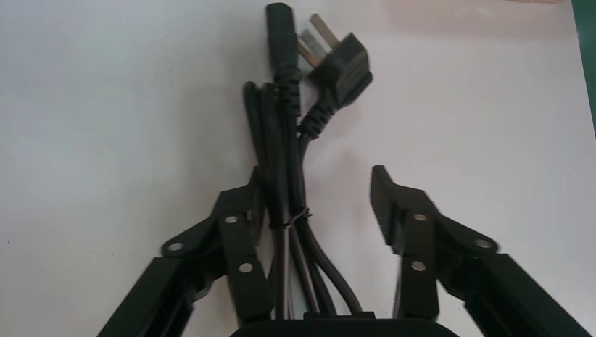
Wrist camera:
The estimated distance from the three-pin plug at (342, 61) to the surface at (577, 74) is 23.7 centimeters.
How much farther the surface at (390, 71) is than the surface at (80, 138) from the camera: 5.1 centimeters.
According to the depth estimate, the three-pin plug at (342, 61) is 14.9 centimeters from the camera.
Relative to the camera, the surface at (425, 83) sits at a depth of 20.2 centimeters.
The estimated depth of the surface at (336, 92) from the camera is 15.4 centimeters.
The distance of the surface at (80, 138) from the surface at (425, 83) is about 19.4 centimeters.
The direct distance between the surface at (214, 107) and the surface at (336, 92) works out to 6.2 centimeters.
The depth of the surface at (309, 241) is 15.3 centimeters.
